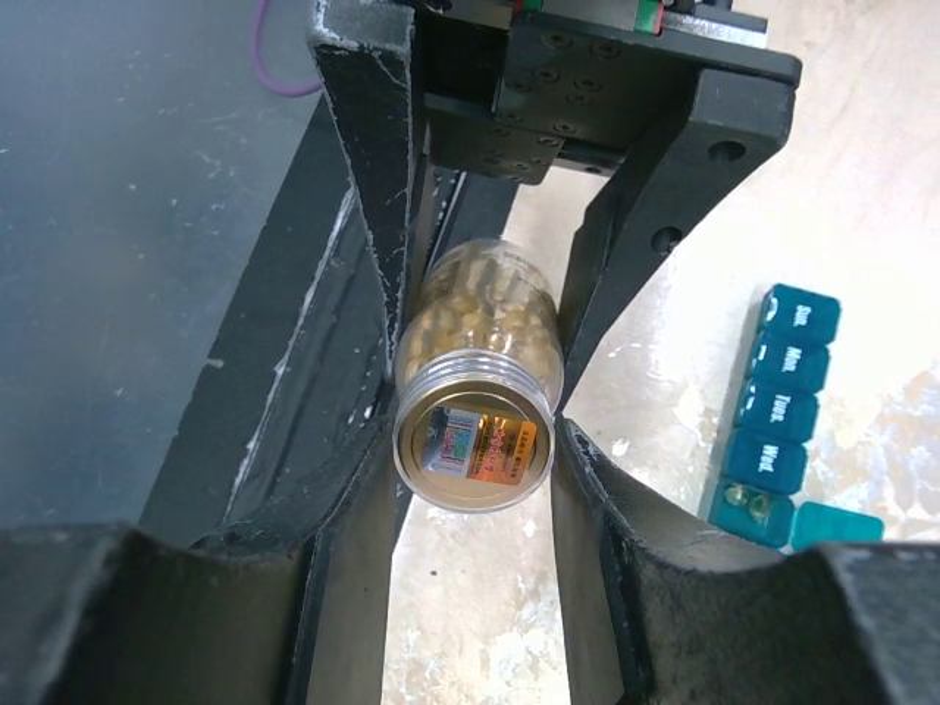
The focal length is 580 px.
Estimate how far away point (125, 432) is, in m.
0.35
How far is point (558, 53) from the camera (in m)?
0.12
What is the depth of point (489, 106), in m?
0.16
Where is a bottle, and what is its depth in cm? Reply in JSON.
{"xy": [478, 360], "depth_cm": 14.1}
